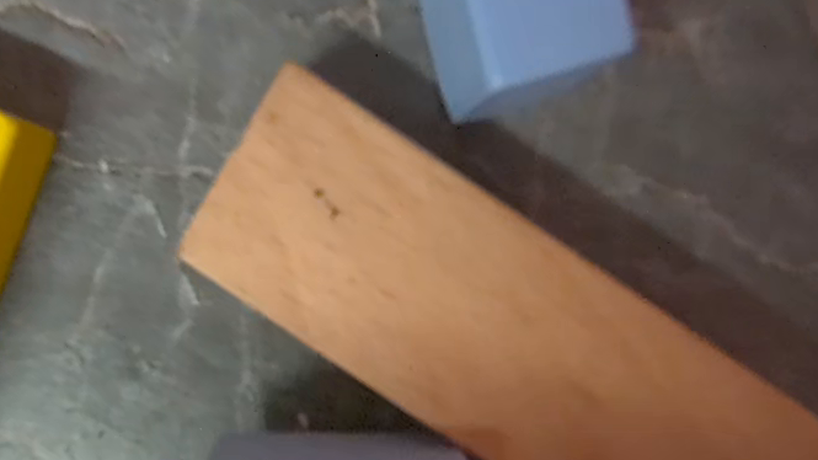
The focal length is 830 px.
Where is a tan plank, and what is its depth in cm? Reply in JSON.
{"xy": [341, 228], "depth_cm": 9.3}
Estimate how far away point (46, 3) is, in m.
0.107
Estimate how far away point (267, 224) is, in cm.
9.3
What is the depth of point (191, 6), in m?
0.107
